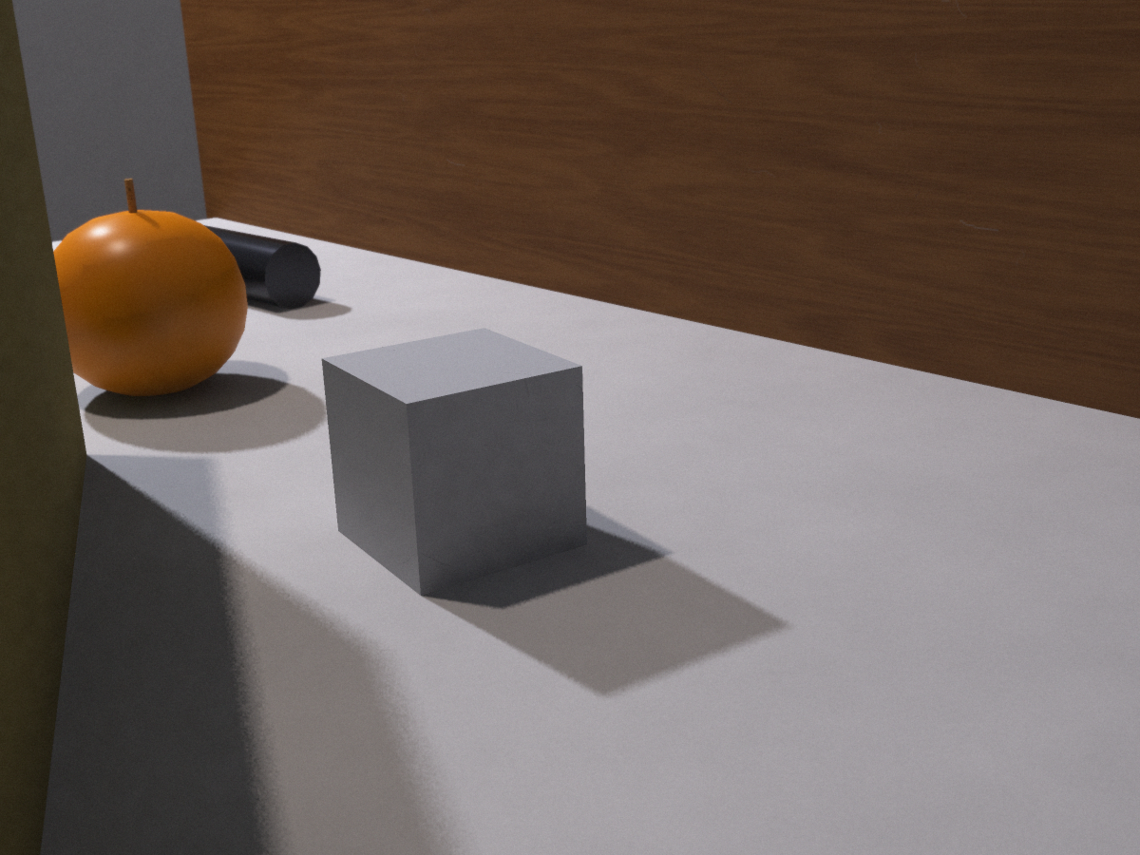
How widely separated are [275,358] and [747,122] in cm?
18.3

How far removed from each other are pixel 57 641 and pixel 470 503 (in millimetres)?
84

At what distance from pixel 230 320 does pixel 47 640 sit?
18.1cm

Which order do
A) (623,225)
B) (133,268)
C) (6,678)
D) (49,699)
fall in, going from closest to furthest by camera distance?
1. (6,678)
2. (49,699)
3. (133,268)
4. (623,225)

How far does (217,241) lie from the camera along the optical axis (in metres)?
0.393

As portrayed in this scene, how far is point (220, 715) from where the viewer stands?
8.65 inches

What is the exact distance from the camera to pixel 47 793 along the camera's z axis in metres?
0.199

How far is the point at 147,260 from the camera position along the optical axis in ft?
1.215

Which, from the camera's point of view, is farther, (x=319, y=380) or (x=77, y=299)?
(x=319, y=380)

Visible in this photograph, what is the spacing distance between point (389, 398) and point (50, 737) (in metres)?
0.088

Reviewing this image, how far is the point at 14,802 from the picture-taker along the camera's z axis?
0.170m

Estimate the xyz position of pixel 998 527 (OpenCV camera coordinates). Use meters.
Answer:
(0.098, 0.023, 0.286)

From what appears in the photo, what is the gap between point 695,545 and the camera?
28.1 centimetres

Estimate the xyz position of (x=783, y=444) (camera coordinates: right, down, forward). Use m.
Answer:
(0.058, 0.005, 0.342)

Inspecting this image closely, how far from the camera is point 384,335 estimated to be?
0.464 m

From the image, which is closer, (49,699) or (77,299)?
(49,699)

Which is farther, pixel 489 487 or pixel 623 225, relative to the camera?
pixel 623 225

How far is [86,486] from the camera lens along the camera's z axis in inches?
12.85

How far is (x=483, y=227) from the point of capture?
1.806ft

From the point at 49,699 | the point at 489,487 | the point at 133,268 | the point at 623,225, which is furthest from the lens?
the point at 623,225

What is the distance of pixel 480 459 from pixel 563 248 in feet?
0.874

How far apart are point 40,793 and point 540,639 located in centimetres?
9.2

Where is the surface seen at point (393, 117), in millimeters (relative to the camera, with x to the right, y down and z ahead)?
(-81, -143, 579)
